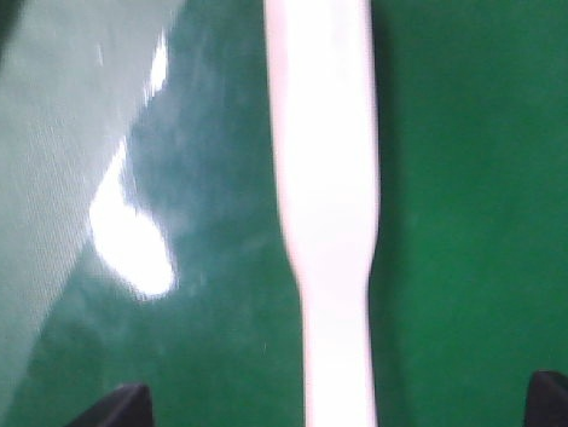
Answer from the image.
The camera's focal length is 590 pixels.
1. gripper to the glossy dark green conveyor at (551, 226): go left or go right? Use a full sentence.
To bring the tool in line with the glossy dark green conveyor at (551, 226), nudge it right.
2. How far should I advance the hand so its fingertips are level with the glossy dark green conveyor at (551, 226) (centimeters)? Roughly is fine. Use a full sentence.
The along-axis distance from the fingertips to the glossy dark green conveyor at (551, 226) works out to 17 centimeters.
